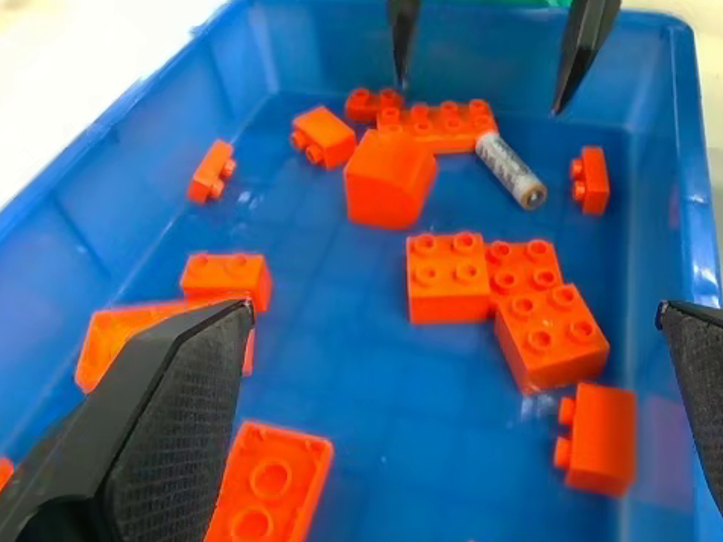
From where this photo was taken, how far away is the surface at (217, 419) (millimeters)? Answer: Maybe 88 millimeters.
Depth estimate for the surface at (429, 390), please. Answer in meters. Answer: The surface at (429, 390) sits about 0.215 meters away.
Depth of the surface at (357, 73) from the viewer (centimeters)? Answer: Estimated at 34.0 centimeters.
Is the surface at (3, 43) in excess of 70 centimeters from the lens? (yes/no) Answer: no
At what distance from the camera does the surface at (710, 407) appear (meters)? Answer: Roughly 0.084 meters from the viewpoint.
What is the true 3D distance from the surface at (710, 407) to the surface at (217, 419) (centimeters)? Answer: 7.2 centimeters
